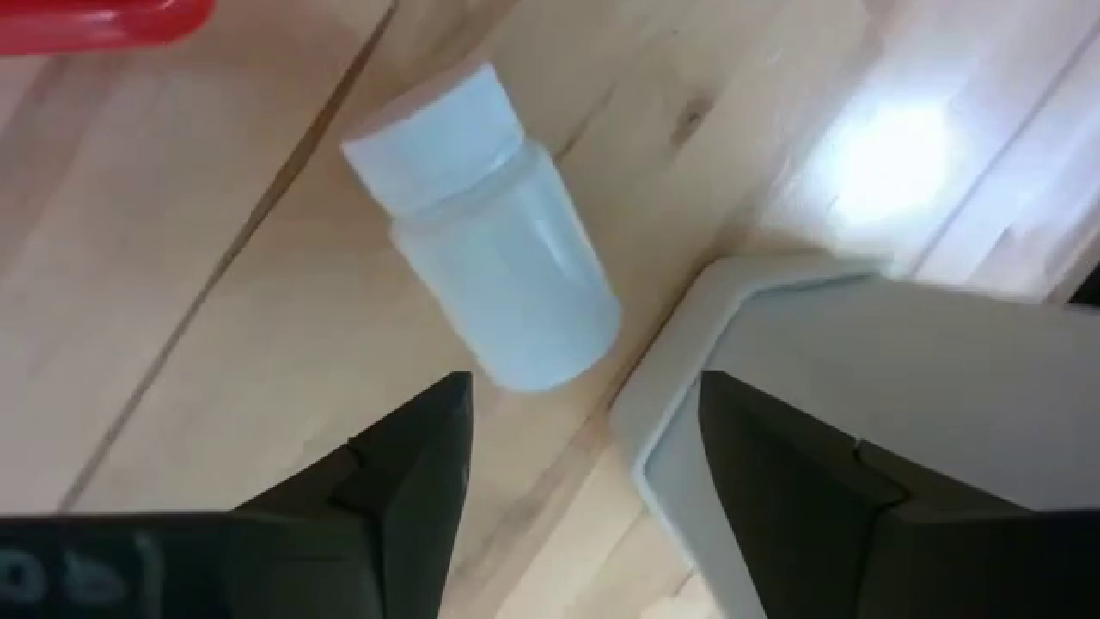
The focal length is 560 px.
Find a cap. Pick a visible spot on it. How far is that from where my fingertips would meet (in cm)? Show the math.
Where the fingertips would meet: pixel (600, 401), depth ≈ 10.9 cm
Cap: pixel (440, 138), depth ≈ 10.9 cm
Ahead = object depth − fingertip depth = 10.9 − 10.9 = 0.0 cm
Right of the fingertips ≈ -3.1 cm
Down from the fingertips ≈ -5.1 cm
Straight-line distance = √(ahead² + right² + down²) = √(0.0² + (-3.1)² + (-5.1)²) = 6.0 cm
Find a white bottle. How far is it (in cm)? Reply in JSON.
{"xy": [464, 181], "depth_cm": 11.2}
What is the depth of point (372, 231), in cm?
14.1
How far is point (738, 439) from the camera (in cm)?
9.0
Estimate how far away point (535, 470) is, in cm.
19.3
